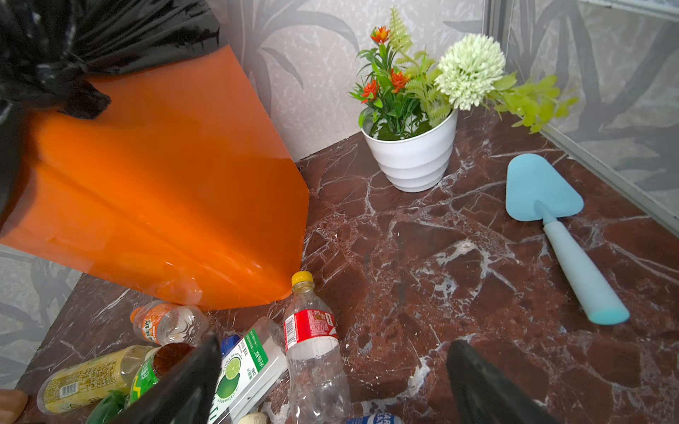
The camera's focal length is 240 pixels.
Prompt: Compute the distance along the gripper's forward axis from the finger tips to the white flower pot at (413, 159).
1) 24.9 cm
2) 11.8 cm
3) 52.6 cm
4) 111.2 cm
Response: 1

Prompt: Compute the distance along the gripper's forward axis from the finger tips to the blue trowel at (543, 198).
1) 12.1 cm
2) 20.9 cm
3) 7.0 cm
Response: 2

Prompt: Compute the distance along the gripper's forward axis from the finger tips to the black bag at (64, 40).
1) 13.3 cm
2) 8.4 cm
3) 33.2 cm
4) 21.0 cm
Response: 2

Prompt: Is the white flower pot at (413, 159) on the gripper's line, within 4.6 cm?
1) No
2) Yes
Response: 1

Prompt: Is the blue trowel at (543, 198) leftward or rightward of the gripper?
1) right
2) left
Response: 1

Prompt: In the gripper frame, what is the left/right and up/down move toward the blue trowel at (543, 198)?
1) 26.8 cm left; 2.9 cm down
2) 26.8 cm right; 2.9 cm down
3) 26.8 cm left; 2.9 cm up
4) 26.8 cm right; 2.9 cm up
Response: 2

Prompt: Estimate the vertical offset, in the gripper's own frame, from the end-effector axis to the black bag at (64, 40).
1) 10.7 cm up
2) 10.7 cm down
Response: 1

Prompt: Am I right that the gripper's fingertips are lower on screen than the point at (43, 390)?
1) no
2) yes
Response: 1

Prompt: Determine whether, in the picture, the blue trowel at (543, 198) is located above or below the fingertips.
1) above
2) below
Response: 1

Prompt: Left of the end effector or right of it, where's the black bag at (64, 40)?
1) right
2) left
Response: 2

